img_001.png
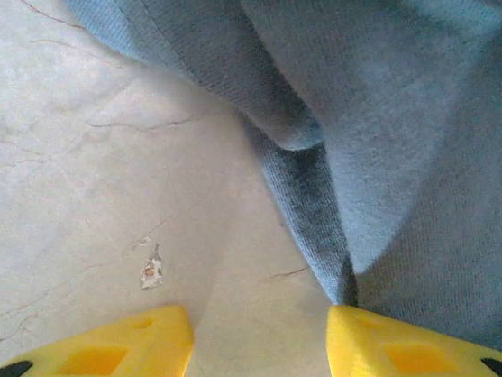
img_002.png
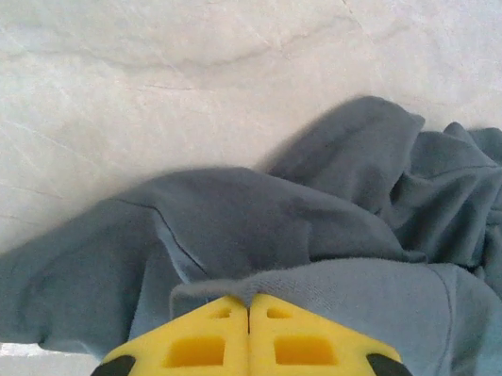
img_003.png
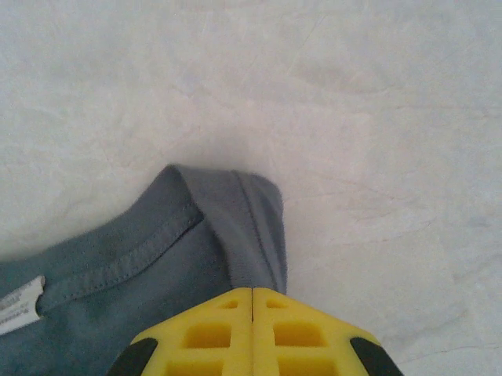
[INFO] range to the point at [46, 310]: 0.138 m
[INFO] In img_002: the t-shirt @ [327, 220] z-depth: 0.240 m
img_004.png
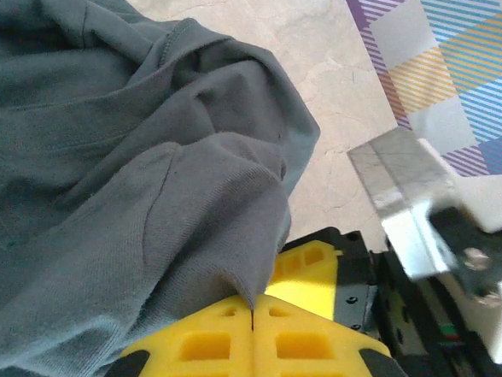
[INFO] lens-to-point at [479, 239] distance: 0.090 m
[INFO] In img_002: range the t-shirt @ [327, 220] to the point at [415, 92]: 0.157 m
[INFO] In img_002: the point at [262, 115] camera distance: 0.257 m
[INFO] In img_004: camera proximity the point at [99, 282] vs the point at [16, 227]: the point at [99, 282]
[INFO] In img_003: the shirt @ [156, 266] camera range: 0.144 m
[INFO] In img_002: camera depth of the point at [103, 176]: 0.219 m
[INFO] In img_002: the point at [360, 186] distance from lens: 0.250 m
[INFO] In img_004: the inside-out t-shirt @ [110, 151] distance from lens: 0.174 m
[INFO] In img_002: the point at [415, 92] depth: 0.315 m
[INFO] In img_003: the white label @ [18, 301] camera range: 0.132 m
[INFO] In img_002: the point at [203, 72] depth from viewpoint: 0.236 m
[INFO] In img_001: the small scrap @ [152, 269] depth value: 0.088 m
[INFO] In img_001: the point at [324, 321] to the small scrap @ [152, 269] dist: 0.050 m
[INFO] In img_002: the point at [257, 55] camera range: 0.250 m
